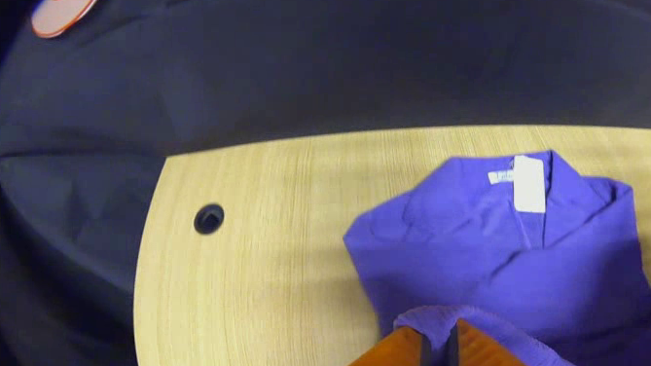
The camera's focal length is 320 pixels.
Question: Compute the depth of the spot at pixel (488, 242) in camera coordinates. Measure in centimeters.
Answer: Around 34.8 centimeters.

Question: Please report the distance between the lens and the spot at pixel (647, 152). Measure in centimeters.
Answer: Around 36.0 centimeters.

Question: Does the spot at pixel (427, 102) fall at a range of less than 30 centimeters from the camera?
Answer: No.

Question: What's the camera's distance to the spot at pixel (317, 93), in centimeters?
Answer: Around 38.2 centimeters.

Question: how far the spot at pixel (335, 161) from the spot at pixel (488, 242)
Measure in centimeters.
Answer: Around 26.2 centimeters.

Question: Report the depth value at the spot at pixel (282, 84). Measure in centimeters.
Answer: Around 36.2 centimeters.

